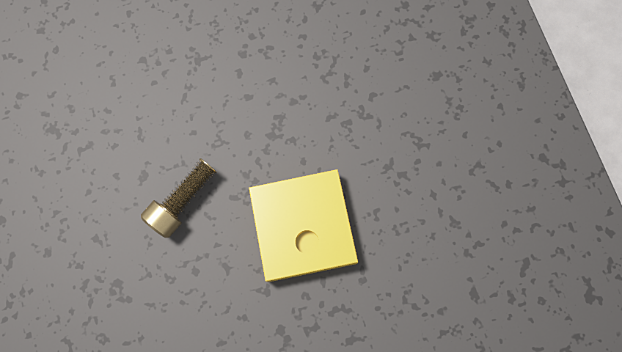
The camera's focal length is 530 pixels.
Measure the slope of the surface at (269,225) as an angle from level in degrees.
0 deg
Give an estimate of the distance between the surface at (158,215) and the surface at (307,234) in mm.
100 mm
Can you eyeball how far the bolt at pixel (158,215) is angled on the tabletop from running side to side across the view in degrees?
51 deg
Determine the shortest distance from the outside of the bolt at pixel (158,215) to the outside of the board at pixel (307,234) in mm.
26 mm
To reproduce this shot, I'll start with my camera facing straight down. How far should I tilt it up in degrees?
14 deg
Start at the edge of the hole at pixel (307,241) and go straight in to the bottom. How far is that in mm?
6 mm
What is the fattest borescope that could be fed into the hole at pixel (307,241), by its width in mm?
16 mm
